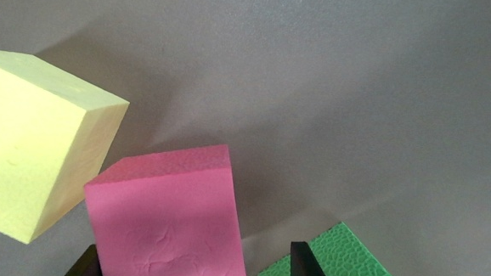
- To get my fingers lined up with the red block seen at (171, 233), which way and how far do I move sideways? (Unit: m) Format: JSON Positive means right.
- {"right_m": -0.009}
